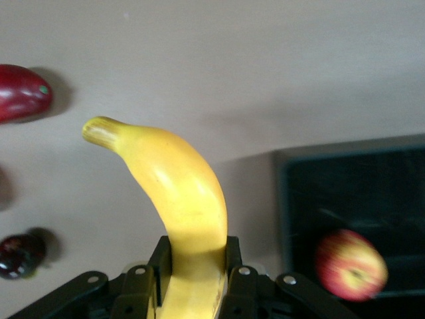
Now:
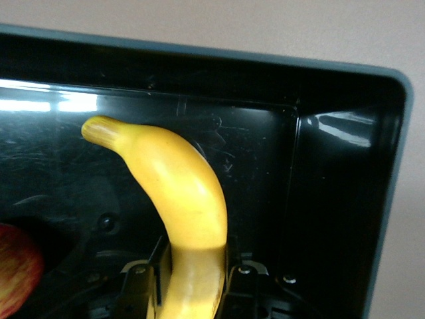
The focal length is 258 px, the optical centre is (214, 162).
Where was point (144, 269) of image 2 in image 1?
on the gripper
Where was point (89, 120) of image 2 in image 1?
moved
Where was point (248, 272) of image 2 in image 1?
on the gripper
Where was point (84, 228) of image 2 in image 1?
[378, 225]
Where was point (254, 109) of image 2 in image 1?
out of view
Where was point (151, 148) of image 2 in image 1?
moved
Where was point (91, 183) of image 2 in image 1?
[383, 197]
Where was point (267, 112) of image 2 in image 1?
out of view
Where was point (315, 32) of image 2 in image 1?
out of view
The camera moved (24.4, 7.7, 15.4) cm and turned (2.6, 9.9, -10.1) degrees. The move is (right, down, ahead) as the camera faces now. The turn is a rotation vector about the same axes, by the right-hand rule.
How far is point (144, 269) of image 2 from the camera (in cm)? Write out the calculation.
In image 1: it moves with the camera, so can't triangulate
Estimated depth ≈ 11.8 cm
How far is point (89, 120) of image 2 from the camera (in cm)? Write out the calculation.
In image 1: it moved, so can't triangulate
Estimated depth ≈ 14.1 cm
